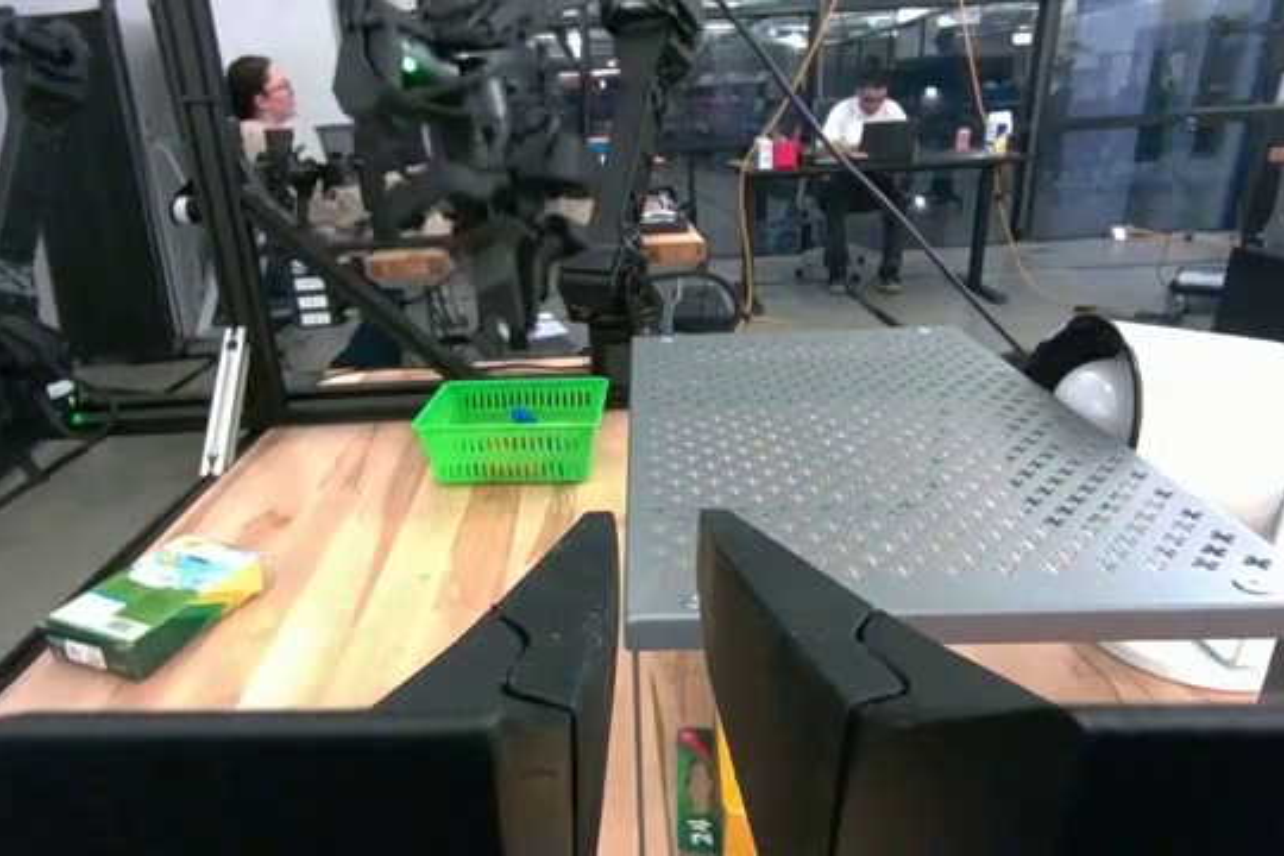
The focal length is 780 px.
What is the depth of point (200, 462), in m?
0.758
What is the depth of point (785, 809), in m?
0.075
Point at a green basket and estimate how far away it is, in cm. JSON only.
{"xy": [488, 450], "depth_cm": 62.2}
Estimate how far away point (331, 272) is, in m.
0.727
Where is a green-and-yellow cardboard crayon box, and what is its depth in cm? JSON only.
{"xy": [117, 631], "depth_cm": 42.6}
